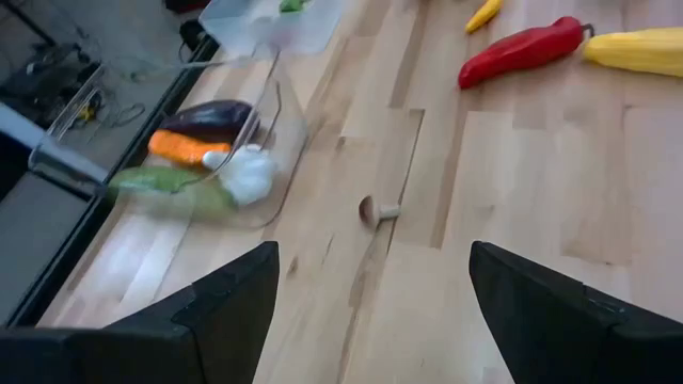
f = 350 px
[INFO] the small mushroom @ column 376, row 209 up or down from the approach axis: down
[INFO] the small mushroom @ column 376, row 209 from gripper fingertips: 193 millimeters
